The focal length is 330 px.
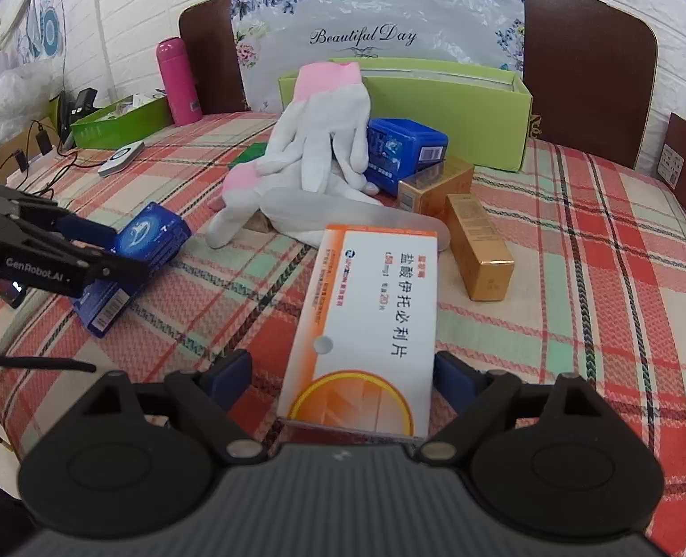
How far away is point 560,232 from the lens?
240 mm

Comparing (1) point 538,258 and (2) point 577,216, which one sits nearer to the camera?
(1) point 538,258

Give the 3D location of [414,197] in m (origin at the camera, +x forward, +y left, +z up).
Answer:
(0.240, -0.054, 0.061)

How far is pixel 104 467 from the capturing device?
1.61 inches

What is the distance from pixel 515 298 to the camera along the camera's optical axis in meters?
0.195

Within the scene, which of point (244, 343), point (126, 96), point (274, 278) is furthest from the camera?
point (126, 96)

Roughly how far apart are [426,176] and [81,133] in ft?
2.625

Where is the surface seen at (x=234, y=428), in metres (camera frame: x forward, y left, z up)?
(0.064, 0.023, -0.033)

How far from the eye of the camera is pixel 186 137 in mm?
475

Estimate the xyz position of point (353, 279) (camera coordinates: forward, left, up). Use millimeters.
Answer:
(154, -5, 0)

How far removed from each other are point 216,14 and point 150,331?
60.3cm

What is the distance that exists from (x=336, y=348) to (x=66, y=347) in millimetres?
210

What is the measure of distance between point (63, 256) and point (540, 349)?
268 millimetres

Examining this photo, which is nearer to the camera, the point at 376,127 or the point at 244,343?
the point at 244,343

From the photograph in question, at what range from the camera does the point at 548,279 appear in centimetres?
20.4

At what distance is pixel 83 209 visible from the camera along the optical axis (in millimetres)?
341

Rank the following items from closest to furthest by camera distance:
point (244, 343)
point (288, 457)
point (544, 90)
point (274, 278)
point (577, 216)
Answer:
point (288, 457) < point (244, 343) < point (274, 278) < point (577, 216) < point (544, 90)

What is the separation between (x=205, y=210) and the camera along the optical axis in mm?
299

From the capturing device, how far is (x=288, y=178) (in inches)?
10.33

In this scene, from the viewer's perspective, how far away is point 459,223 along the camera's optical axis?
206 mm

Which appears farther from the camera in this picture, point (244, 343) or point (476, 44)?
point (476, 44)

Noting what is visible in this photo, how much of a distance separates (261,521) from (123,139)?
0.694m

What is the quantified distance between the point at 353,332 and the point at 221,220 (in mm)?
155
